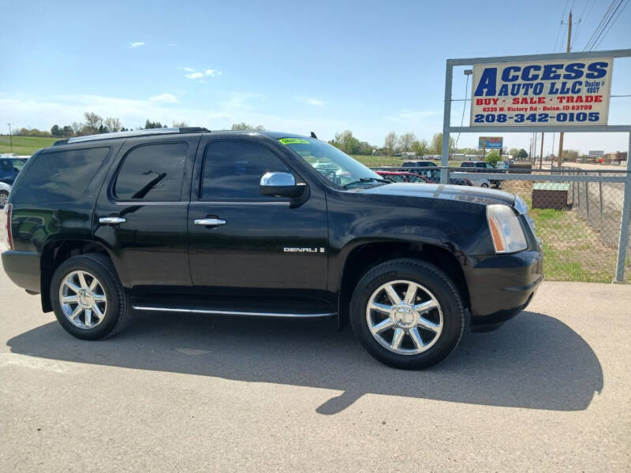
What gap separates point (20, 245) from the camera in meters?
5.01

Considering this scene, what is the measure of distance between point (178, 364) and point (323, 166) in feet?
6.84

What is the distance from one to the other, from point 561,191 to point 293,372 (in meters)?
16.1

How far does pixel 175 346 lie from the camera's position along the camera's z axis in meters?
4.64

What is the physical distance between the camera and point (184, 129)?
187 inches

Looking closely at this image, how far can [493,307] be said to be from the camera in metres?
3.76

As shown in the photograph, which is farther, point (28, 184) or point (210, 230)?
point (28, 184)

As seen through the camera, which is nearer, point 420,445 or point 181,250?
point 420,445

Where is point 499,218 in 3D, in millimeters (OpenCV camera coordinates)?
(1385, -133, 3783)

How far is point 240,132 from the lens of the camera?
4504mm

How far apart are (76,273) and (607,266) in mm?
7315

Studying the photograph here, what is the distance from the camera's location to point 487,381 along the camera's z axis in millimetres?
3695

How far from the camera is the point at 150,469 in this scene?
2.71 meters

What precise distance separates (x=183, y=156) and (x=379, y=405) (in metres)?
2.73

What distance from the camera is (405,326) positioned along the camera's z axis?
387cm

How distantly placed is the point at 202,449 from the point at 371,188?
96.5 inches

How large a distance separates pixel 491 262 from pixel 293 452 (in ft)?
6.38

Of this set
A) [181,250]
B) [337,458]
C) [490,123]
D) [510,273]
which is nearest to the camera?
[337,458]

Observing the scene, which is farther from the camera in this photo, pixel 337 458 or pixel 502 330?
pixel 502 330

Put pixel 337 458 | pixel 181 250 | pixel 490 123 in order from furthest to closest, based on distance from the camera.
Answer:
pixel 490 123 > pixel 181 250 > pixel 337 458

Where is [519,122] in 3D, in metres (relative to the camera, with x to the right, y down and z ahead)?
(2.90, -1.62, 7.16)

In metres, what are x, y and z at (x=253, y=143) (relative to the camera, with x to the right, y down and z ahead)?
(-0.54, -0.81, 4.38)

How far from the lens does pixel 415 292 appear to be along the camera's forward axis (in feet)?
12.6
